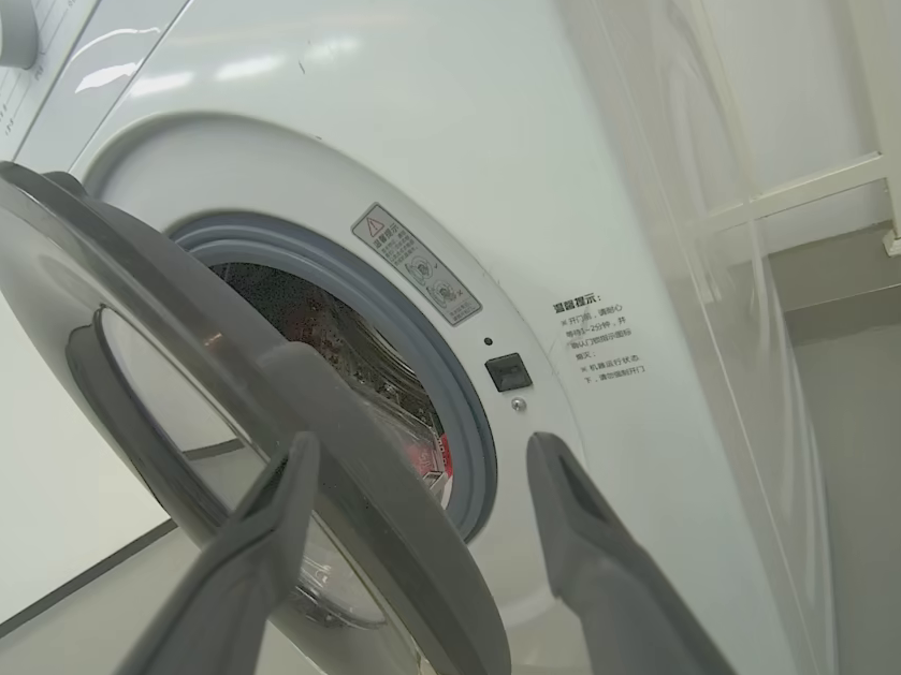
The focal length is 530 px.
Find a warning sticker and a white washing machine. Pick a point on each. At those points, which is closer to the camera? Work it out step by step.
Warning sticker: pixel (387, 236), depth ≈ 27.4 cm
White washing machine: pixel (401, 145), depth ≈ 22.2 cm
Depths: 22.2 < 27.4
Closer: white washing machine
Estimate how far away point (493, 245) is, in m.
0.228
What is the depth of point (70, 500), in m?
1.420
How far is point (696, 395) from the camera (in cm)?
22.1
